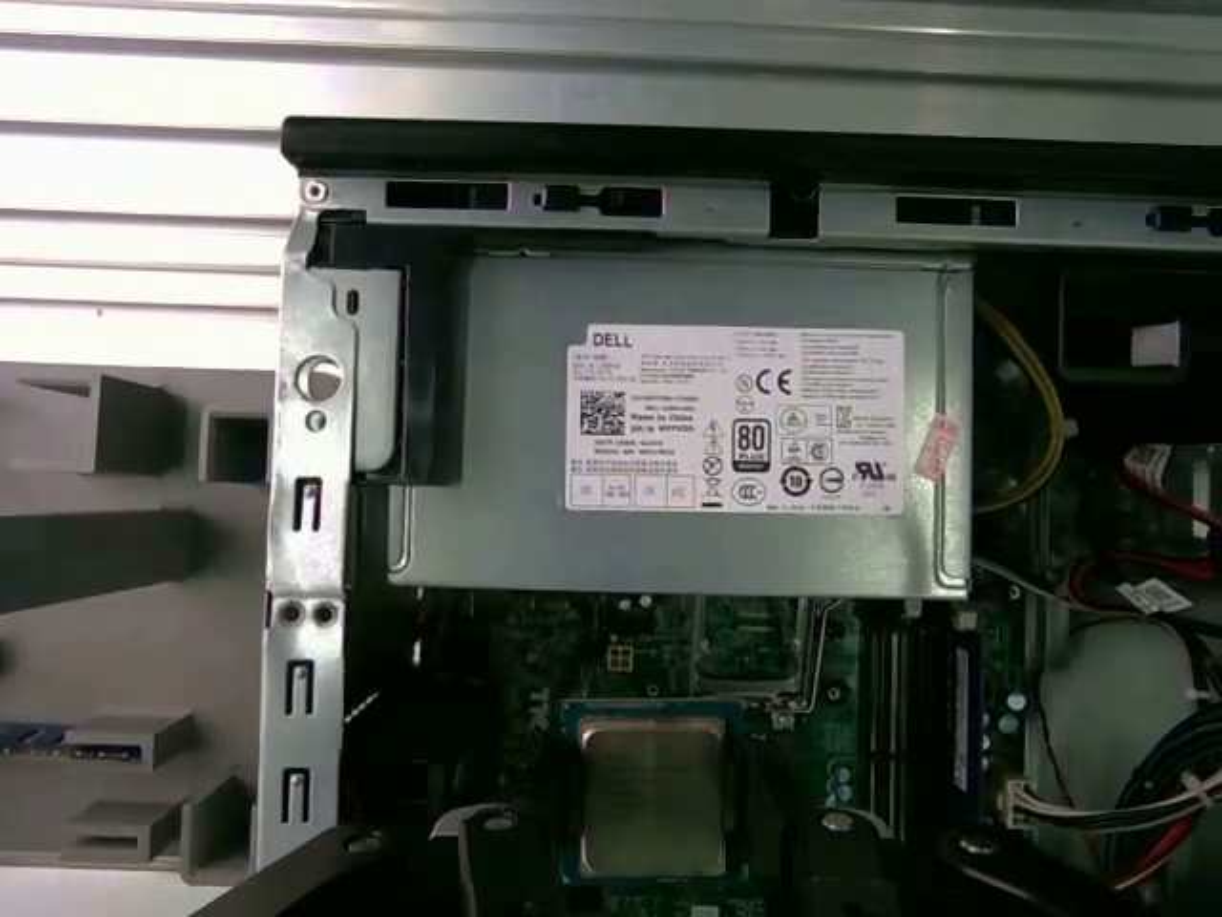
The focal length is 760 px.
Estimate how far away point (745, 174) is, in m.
0.164
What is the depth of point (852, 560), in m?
0.173
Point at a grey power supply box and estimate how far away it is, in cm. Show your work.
Pixel: (697, 419)
Opposite edges: (462, 412), (968, 426)
Span in the image = sqrt((968 - 462)^2 + (426 - 412)^2) = 506 px
Actual span: about 11.7 cm
Distance = focal length * actual span / span in the image = 760 * 11.7 / 506 = 17.6 cm
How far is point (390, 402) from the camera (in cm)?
16.1
